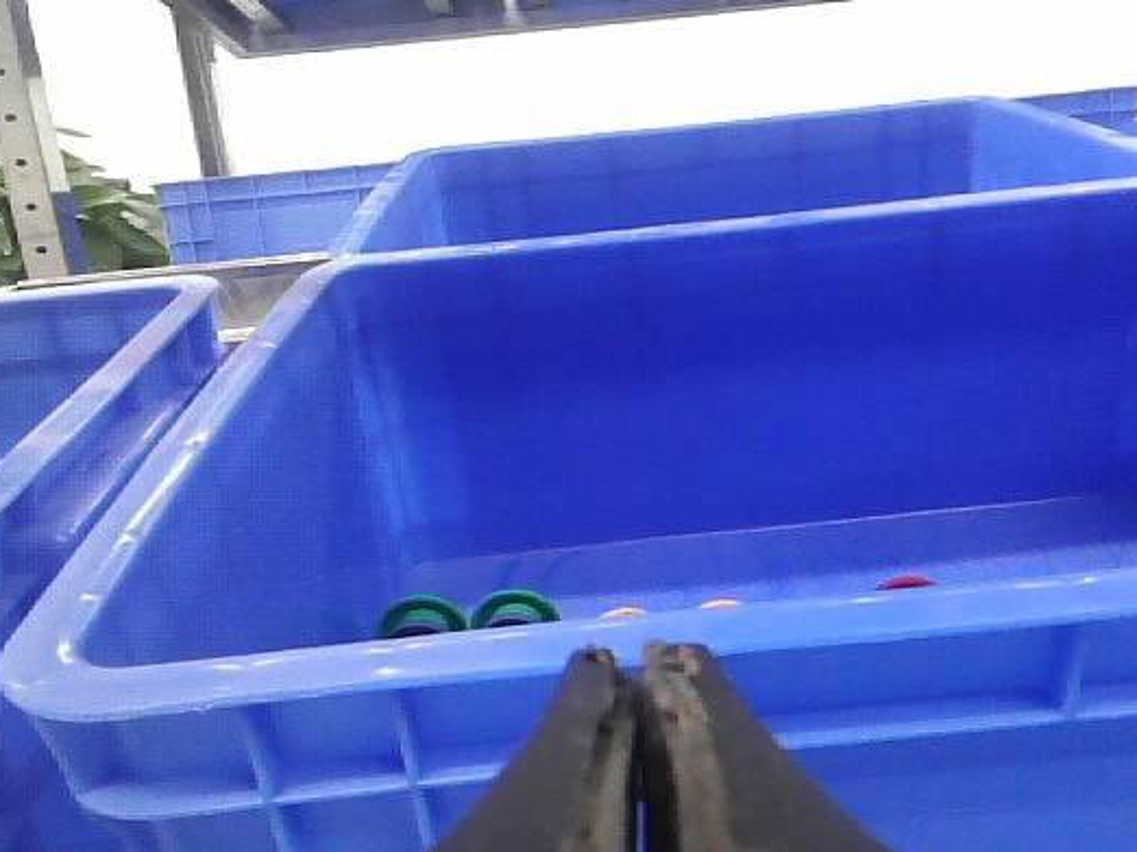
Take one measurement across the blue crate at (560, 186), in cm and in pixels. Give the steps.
Real size ~ 43.1 cm
Opposite edges: (364, 205), (1112, 133)
Size in pixels = sqrt((1112 - 364)**2 + (205 - 133)**2) = 751 px
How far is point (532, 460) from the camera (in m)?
0.53
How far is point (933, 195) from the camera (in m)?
0.81
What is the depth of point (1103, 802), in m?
0.23
